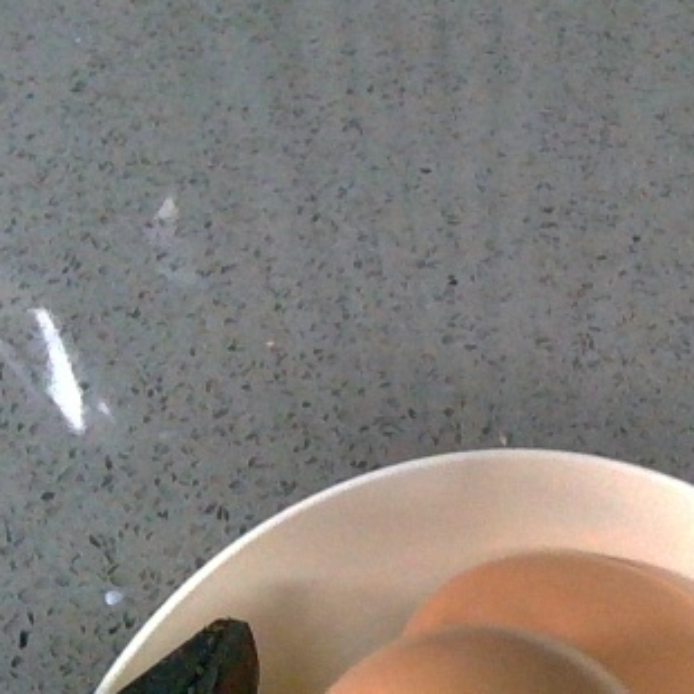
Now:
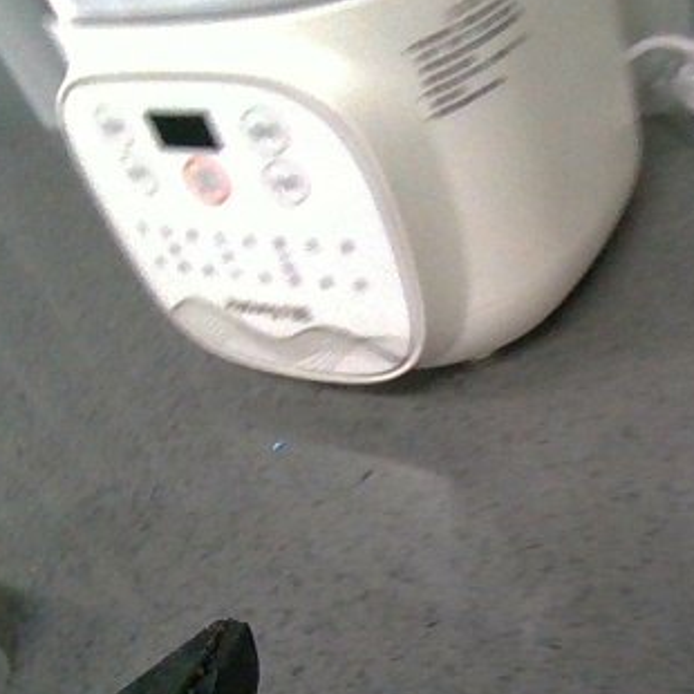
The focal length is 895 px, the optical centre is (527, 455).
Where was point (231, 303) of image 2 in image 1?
out of view
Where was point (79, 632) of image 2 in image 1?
out of view
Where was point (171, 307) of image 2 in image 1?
out of view
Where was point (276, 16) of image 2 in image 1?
out of view
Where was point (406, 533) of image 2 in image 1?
out of view
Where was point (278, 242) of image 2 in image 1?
out of view
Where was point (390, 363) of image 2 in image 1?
out of view
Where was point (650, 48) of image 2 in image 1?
out of view
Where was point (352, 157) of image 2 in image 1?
out of view
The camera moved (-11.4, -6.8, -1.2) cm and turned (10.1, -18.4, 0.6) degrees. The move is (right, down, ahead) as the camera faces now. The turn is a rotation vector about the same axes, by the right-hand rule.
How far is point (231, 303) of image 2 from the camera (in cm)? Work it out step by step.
Same point in image 1: out of view, so can't triangulate
Depth by eye ≈ 37.0 cm
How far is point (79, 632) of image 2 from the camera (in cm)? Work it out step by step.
Same point in image 1: out of view, so can't triangulate
Depth by eye ≈ 33.5 cm
